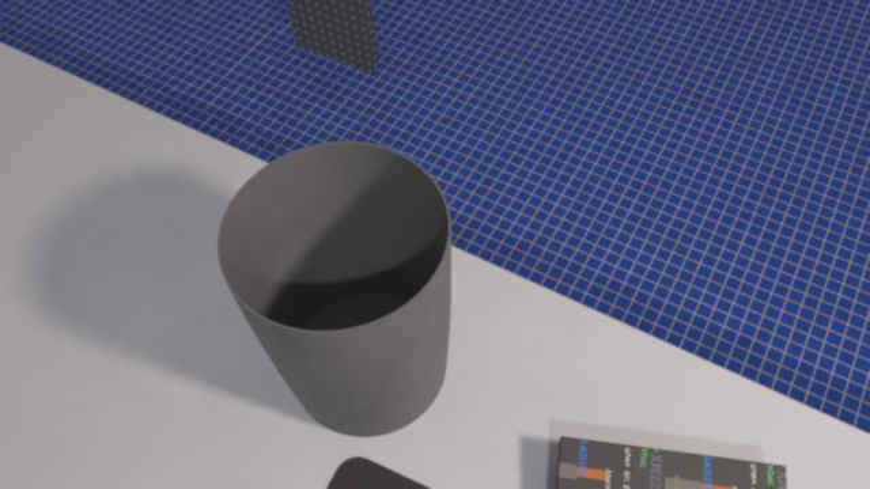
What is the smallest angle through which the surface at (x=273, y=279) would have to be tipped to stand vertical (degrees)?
3 deg
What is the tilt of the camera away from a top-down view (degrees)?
34 deg
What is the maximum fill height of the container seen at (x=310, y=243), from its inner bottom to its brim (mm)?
164 millimeters
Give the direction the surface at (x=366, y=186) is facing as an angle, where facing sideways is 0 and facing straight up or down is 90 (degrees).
1 deg
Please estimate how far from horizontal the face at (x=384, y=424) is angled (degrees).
86 deg
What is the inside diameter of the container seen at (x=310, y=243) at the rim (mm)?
125 millimeters
